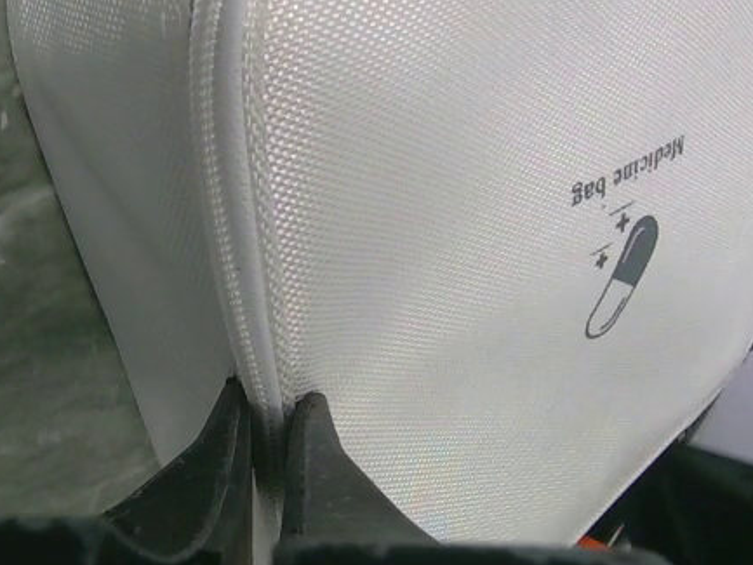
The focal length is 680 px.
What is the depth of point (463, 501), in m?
0.188
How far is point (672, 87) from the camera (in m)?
0.185
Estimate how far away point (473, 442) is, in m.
0.183
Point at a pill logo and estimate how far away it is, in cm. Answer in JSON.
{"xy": [637, 252], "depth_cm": 20.4}
